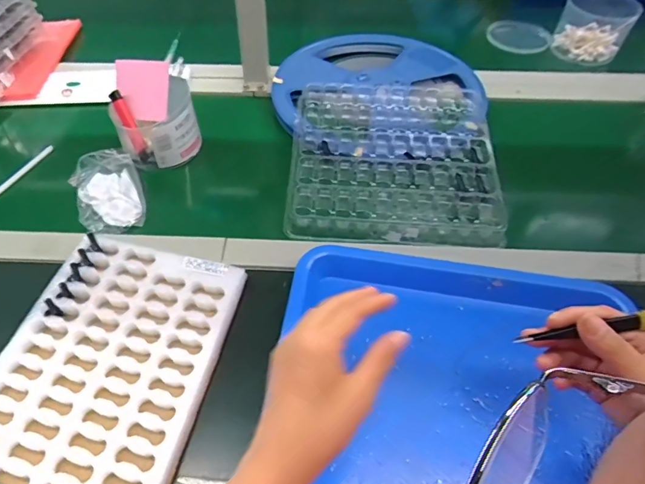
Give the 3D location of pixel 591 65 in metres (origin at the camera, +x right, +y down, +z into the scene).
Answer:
(0.439, -0.290, 0.764)

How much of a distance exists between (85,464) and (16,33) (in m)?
0.70

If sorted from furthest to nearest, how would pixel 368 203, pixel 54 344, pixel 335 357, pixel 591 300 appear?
1. pixel 368 203
2. pixel 591 300
3. pixel 54 344
4. pixel 335 357

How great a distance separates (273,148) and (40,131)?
393 millimetres

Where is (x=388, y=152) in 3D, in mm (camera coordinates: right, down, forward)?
(85, -116, 587)

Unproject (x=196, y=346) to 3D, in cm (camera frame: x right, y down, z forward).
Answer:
(-12.0, 9.9, 42.0)

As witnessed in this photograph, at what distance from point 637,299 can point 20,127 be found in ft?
3.03

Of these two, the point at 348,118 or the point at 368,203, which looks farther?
the point at 348,118

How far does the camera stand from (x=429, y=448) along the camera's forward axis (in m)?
0.39

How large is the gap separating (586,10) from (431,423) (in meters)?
0.69

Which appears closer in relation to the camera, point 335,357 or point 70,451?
point 335,357

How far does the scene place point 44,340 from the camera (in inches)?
16.26

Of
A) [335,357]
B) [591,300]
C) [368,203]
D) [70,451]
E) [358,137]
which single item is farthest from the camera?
[358,137]

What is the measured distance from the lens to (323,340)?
28.8 centimetres

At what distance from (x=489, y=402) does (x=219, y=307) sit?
0.868ft

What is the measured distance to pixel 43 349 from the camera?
407 millimetres

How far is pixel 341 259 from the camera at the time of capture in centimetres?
47.6

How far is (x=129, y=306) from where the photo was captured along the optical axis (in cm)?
43.8

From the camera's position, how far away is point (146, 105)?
56.3cm

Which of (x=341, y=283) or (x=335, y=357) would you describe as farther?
(x=341, y=283)

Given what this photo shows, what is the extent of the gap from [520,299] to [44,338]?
1.537ft

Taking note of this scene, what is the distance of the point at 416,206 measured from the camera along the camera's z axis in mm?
544

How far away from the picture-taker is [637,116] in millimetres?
696
